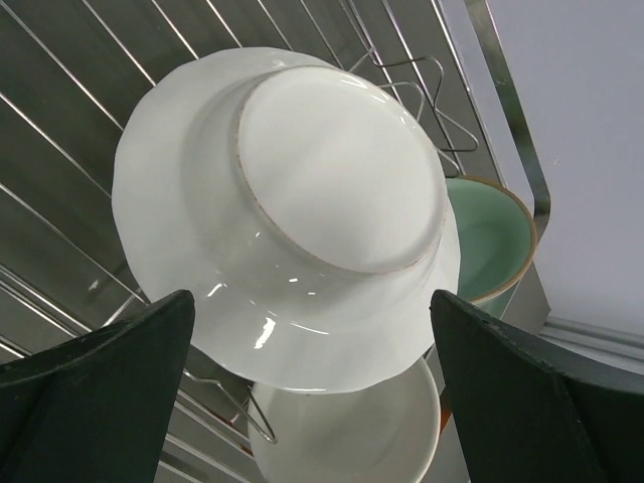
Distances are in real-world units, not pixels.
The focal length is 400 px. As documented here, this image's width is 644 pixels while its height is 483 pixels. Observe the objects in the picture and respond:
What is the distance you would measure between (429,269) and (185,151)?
0.134m

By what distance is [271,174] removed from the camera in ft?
0.525

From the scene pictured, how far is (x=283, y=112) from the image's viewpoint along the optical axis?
0.556 ft

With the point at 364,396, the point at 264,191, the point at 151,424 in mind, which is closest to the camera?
the point at 151,424

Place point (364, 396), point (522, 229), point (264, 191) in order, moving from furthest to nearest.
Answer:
1. point (522, 229)
2. point (364, 396)
3. point (264, 191)

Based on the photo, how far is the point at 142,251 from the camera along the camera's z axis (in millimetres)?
156

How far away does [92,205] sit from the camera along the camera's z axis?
0.723 feet

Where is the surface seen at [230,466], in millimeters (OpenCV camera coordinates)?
(-68, 165, 291)

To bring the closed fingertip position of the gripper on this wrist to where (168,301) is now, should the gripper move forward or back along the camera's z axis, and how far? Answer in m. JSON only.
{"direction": "back", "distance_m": 0.022}

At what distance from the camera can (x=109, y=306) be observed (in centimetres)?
23.0

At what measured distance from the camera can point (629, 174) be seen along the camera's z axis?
405 mm

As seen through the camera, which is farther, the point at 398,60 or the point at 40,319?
the point at 398,60

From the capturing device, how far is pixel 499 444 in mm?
94

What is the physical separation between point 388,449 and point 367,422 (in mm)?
23

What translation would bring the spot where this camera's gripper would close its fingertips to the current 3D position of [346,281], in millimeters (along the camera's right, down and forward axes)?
(14, -5, 20)

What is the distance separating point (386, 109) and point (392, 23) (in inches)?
8.20

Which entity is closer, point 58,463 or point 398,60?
point 58,463

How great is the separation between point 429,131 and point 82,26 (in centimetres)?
30.5

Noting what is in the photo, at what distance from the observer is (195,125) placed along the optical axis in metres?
0.168

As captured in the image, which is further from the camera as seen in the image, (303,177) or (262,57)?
(262,57)

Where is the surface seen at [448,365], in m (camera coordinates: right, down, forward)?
(0.042, 0.040, 0.129)

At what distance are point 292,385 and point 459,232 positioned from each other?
0.697 ft

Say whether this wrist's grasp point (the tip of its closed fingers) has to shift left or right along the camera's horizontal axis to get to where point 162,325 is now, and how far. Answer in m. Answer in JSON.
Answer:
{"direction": "left", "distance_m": 0.044}

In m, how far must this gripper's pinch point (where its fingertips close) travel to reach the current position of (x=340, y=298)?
0.028

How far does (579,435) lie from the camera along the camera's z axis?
0.066 m

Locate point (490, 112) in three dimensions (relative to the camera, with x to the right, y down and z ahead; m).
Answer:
(0.194, -0.153, 0.451)

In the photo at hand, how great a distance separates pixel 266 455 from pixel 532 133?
0.420 meters
